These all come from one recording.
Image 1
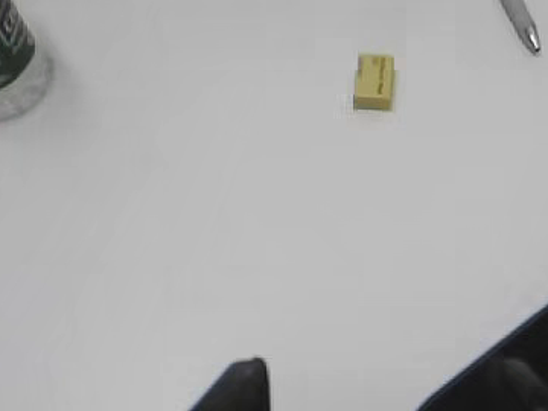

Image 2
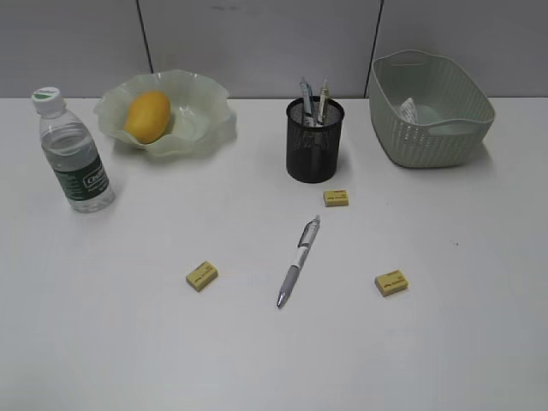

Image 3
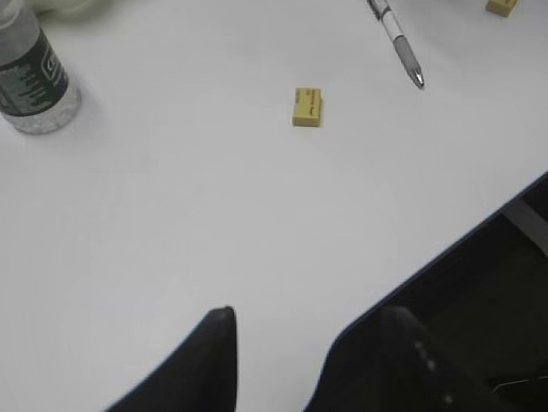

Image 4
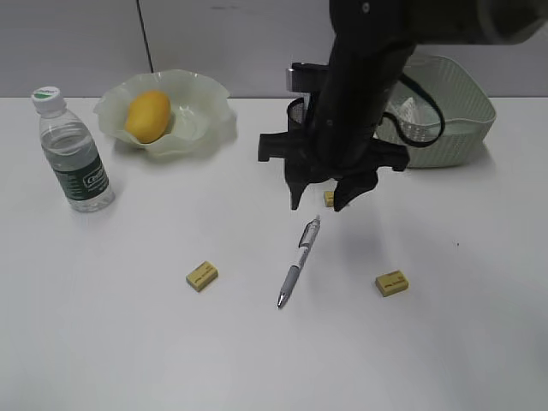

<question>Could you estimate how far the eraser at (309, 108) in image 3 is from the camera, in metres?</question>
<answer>0.416</answer>
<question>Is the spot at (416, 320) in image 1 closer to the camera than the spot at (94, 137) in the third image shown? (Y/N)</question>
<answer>Y</answer>
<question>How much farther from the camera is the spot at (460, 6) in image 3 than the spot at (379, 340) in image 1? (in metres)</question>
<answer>0.132</answer>
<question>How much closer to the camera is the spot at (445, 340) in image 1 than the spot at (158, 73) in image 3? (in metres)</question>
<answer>0.115</answer>
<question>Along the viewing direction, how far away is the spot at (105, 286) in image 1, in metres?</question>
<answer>0.383</answer>
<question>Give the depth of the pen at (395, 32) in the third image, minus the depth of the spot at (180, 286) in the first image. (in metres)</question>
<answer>0.091</answer>
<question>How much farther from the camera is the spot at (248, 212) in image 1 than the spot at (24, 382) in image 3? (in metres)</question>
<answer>0.064</answer>
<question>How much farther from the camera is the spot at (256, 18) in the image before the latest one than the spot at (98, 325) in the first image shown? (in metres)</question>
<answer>0.117</answer>
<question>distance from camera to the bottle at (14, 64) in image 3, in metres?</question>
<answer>0.369</answer>
